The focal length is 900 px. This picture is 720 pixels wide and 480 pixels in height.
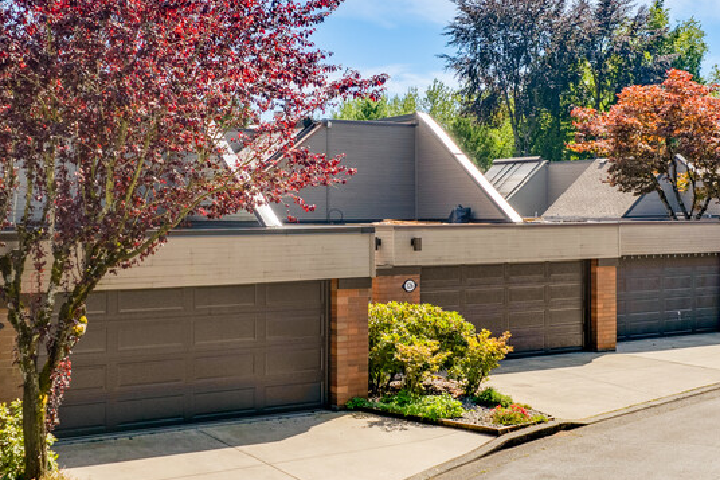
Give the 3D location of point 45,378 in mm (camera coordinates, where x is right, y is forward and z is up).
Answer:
(-3630, 10180, -1592)

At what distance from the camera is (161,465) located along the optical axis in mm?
12053

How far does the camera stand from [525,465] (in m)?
12.7

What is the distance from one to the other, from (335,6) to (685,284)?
754 inches

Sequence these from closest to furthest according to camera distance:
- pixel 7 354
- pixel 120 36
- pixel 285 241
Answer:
pixel 120 36, pixel 7 354, pixel 285 241

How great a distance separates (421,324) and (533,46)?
47.6 m

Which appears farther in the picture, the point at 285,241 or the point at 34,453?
the point at 285,241

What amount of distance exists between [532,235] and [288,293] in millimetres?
8509

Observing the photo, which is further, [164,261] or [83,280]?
[164,261]

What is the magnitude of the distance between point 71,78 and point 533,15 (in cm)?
5439

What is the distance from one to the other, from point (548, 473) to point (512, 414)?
265cm

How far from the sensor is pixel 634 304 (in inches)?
1004

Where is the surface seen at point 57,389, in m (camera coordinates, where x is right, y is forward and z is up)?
(-3.55, 10.36, -1.75)

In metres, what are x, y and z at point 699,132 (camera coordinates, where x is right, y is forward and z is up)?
(11.30, 30.99, 3.56)

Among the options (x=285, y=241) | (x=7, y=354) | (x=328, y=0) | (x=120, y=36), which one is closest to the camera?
(x=120, y=36)

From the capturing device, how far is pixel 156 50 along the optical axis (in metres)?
9.05

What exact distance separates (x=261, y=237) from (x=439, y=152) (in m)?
13.2

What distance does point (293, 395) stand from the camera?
15.6 metres

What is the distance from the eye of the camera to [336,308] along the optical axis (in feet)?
51.7

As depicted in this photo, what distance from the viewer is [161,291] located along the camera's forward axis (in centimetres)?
1418

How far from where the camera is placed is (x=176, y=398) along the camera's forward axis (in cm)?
1436

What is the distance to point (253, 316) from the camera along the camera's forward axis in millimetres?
15128

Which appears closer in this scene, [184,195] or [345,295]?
[184,195]
